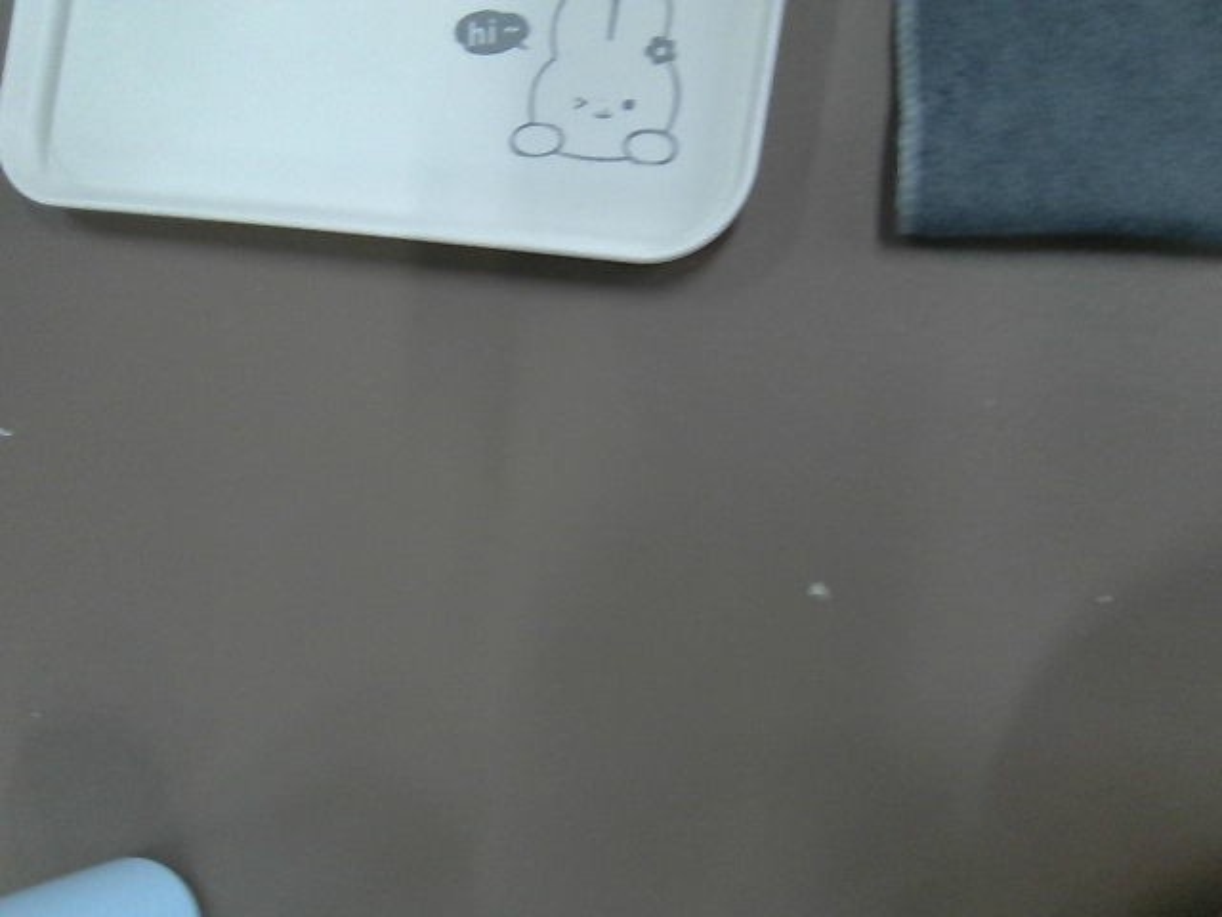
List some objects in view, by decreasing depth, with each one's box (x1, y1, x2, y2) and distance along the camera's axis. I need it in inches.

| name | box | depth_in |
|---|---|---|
| white rectangular tray | [0, 0, 783, 262] | 12.1 |
| dark blue cloth | [897, 0, 1222, 245] | 10.6 |

